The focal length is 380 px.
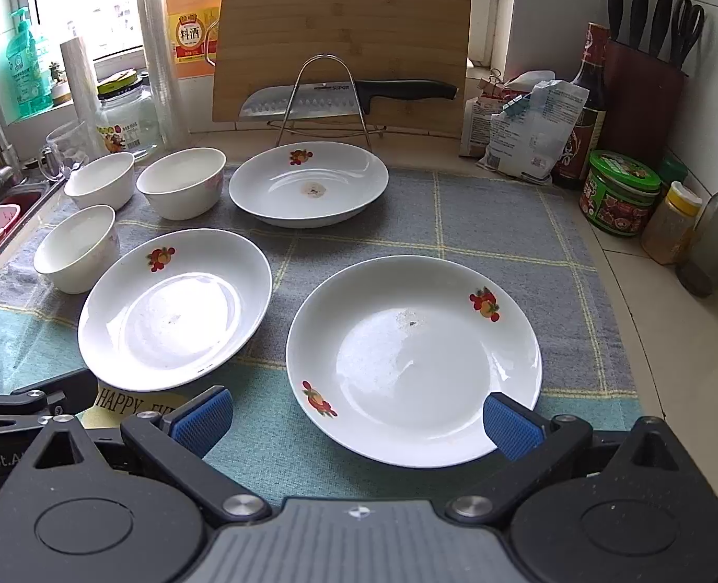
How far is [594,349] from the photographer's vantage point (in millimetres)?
293

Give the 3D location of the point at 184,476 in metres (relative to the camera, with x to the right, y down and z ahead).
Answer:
(-0.032, 0.034, 0.060)

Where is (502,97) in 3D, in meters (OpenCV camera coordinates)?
(0.205, -0.278, 0.481)

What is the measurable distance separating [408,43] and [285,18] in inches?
6.76

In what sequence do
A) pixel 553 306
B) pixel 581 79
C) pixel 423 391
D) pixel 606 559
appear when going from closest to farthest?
pixel 606 559, pixel 423 391, pixel 553 306, pixel 581 79

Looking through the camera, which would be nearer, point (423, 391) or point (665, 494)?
point (665, 494)

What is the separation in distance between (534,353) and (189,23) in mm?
658

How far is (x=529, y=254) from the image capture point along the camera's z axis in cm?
38.0

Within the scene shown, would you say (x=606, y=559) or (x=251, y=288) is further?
(x=251, y=288)

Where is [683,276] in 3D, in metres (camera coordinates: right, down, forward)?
(0.394, -0.023, 0.352)

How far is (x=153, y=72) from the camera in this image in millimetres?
476

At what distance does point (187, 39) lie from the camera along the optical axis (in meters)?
0.494

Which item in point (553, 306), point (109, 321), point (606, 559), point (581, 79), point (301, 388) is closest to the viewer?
point (606, 559)

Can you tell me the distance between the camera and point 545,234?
1.321ft

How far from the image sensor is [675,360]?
0.282 m

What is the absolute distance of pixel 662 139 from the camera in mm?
392

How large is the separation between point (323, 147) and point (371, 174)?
9.0 cm

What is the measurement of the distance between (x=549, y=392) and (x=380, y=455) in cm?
14.7

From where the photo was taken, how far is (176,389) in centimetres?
26.9

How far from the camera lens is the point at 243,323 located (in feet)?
0.988

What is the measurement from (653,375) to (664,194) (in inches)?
9.81

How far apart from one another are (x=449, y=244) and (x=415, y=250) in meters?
0.037

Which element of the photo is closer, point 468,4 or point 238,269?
point 238,269
